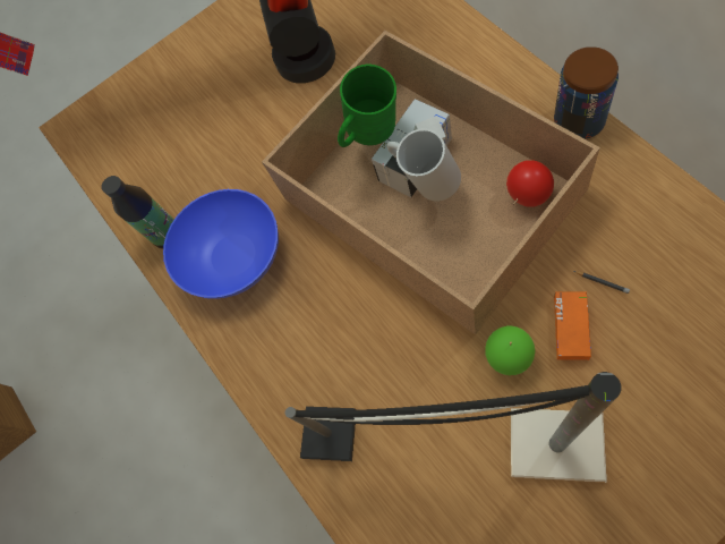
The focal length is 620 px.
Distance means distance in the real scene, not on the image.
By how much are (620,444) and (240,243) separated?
25.97 inches

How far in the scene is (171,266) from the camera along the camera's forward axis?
1010mm

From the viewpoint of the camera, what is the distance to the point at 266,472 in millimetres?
1723

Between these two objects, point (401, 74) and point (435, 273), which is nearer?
point (435, 273)

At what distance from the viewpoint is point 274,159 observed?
38.36 inches

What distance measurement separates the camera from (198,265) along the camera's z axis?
104.5cm

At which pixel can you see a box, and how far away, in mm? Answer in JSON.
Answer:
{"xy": [572, 326], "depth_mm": 878}

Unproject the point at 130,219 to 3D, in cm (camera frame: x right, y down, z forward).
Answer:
(-35.4, -8.1, 97.9)

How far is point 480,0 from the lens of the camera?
1.410 m

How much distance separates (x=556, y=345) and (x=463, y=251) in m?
0.203

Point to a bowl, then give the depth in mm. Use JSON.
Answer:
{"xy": [221, 244], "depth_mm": 1059}

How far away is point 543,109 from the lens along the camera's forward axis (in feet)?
3.425

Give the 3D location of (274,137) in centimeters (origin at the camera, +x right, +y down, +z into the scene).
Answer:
(-15.6, -24.0, 112.6)

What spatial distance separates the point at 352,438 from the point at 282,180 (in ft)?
1.313

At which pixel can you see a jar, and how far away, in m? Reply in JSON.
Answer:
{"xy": [586, 91], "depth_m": 0.897}

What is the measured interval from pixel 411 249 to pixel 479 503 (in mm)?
390

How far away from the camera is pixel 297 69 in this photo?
3.704ft

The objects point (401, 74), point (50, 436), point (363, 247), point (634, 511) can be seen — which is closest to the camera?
point (634, 511)

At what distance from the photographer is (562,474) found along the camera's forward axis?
815 mm

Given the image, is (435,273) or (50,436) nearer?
(435,273)

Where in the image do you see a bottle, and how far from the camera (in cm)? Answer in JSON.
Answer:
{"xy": [138, 210], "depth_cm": 97.0}
